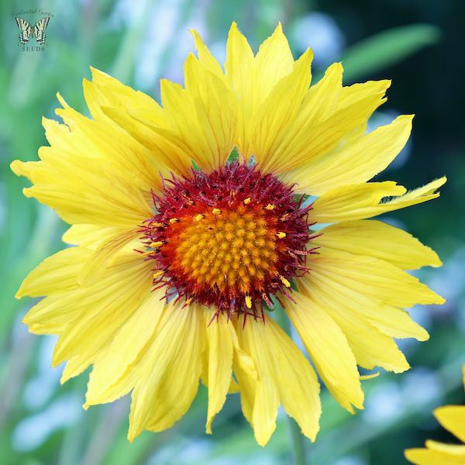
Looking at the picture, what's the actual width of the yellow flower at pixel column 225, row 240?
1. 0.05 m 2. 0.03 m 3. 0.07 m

3.

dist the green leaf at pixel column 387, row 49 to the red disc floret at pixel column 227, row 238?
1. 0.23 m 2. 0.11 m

2.

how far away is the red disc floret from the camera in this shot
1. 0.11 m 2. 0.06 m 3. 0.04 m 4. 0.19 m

4.

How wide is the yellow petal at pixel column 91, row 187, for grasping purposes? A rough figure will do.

0.01 m

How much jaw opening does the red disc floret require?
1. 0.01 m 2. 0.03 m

2.

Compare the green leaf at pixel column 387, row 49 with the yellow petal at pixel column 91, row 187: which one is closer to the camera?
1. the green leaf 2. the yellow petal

2.

